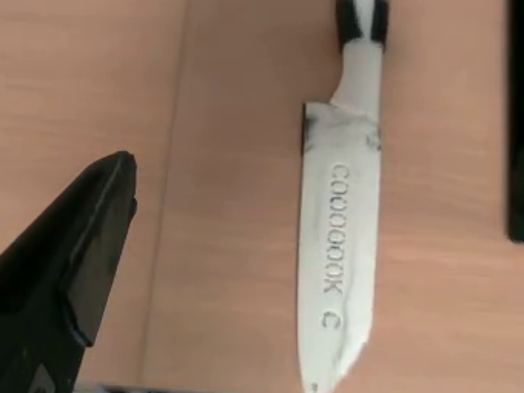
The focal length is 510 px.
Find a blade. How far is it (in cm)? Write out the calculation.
Location: (342, 139)
Opposite edges: (304, 158), (380, 162)
Apparent span = sqrt((380 - 304)^2 + (162 - 158)^2) = 76 px
Real span ≈ 4.5 cm
Distance = focal length * real span / apparent span = 510 * 4.5 / 76 = 30.2 cm
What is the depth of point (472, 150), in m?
0.32
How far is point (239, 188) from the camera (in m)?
0.31
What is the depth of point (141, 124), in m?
0.32
